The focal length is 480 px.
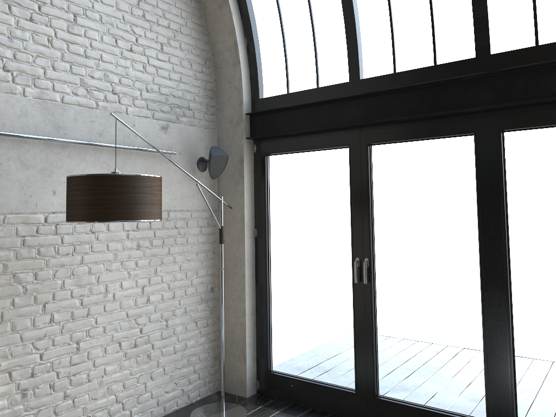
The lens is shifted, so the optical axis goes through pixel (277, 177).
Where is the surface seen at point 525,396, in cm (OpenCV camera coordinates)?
(223, 198, 433)

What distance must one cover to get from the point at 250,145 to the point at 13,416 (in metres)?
2.80

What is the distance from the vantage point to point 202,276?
450 centimetres

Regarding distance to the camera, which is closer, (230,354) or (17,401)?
(17,401)

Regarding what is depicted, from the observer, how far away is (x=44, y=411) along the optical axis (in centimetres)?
325

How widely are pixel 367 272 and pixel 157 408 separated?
6.83ft

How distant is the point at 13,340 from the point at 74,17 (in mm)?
2318

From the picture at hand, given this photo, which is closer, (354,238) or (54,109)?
(54,109)

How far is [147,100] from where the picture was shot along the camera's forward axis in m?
4.09

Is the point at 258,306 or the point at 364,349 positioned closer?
the point at 364,349

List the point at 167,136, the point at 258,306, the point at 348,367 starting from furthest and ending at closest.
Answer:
the point at 348,367 → the point at 258,306 → the point at 167,136

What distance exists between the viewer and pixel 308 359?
5494 millimetres

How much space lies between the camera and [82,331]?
3.50m

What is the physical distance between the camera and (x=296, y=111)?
4.32 m

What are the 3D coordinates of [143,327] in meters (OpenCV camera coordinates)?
(-1.10, 1.23, 3.93)

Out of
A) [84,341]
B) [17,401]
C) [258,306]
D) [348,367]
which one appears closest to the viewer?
[17,401]

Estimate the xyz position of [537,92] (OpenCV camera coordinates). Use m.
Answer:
(1.71, -0.56, 3.17)

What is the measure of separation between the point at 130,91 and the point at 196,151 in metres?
0.86

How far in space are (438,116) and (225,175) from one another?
208cm

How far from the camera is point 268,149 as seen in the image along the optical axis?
4.54 meters

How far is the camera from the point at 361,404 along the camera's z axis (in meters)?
3.86

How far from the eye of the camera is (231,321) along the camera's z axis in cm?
454

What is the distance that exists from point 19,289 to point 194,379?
1.87m
